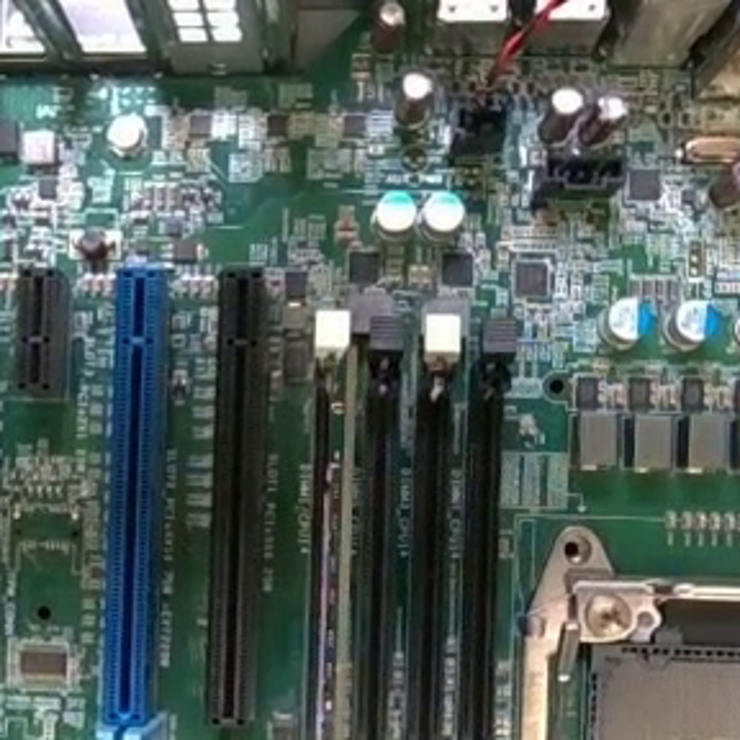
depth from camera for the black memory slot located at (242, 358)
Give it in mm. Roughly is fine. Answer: 199
